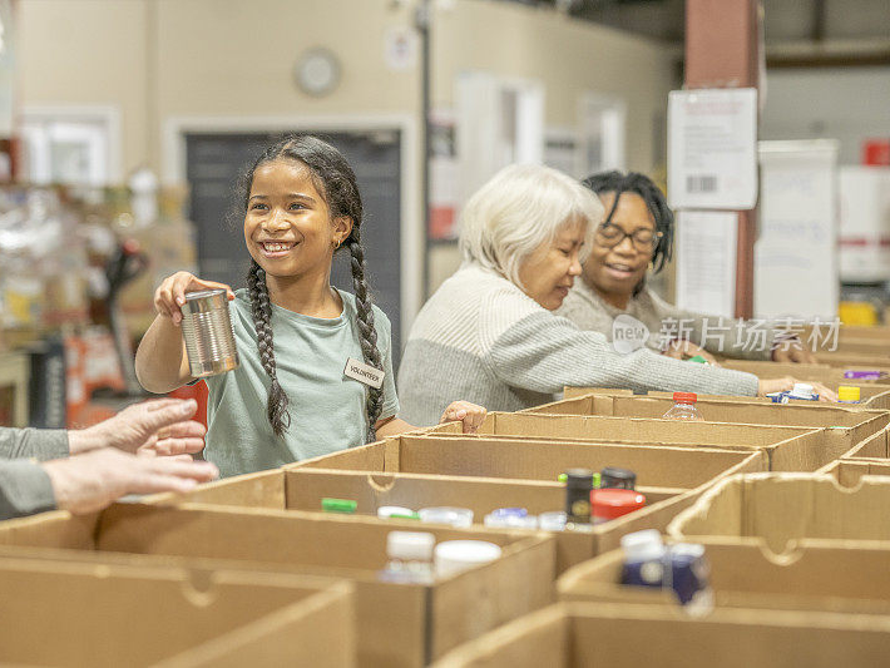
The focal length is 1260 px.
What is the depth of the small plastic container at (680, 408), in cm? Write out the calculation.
Edges: (662, 416), (701, 416)
True size: about 8.1 cm
Size in pixels = 701 - 662 = 39 px
Depth = focal length * true size / size in pixels = 1260 * 8.1 / 39 = 261.7 cm
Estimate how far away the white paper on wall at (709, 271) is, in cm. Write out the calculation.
Edges: (707, 211), (704, 314)
True size: about 32.6 cm
Size in pixels = sqrt((707 - 704)^2 + (314 - 211)^2) = 103 px
Depth = focal length * true size / size in pixels = 1260 * 32.6 / 103 = 398.8 cm
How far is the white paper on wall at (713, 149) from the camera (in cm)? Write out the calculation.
Edges: (713, 88), (713, 210)
True size: about 37.3 cm
Size in pixels = 210 - 88 = 122 px
Depth = focal length * true size / size in pixels = 1260 * 37.3 / 122 = 385.2 cm
